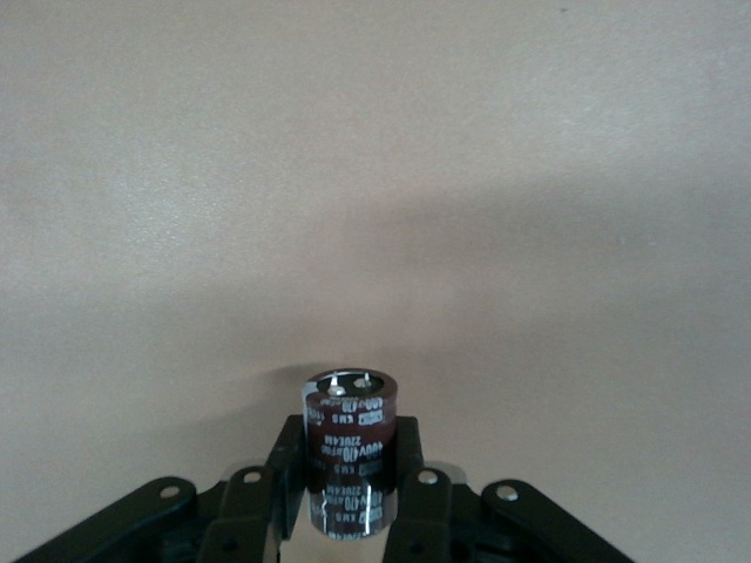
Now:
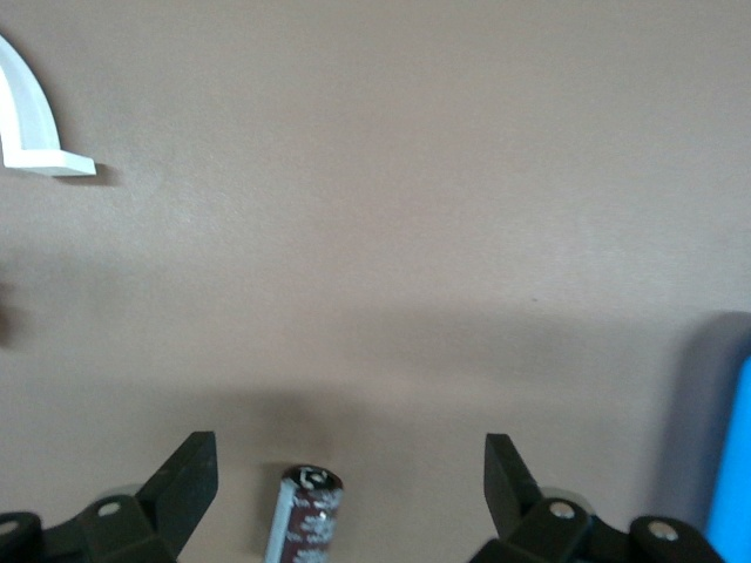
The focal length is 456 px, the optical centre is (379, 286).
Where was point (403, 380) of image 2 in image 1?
[419, 179]
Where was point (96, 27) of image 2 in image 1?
out of view
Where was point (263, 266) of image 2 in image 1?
[192, 89]
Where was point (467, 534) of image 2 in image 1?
[562, 348]
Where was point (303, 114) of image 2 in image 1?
out of view
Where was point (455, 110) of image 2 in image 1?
out of view
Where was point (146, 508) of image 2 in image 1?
on the gripper
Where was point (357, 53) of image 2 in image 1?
out of view
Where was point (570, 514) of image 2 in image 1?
on the gripper
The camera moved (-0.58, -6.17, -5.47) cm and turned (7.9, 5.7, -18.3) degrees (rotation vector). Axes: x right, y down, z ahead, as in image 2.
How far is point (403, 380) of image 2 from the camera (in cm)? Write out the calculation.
In image 1: (419, 179)
Lens distortion: small
With the camera's turn undone = (419, 179) rotated by (-7.9, -5.7, 18.3) degrees = (395, 253)
Shift in y = 253 - 380 = -127 px
Pixels from centre = 253 - 286 = -33 px
Depth = (focal length · move down - pixels from centre · move ahead) / shift = (456 · (-6.17) - (-33) · (-5.47)) / (-127) = (-2813.52 - 180.51) / (-127) = -2994.03 / (-127) = 23.6 cm
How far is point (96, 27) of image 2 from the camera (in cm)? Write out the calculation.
In image 1: out of view, so can't triangulate
Depth by eye ≈ 21.6 cm
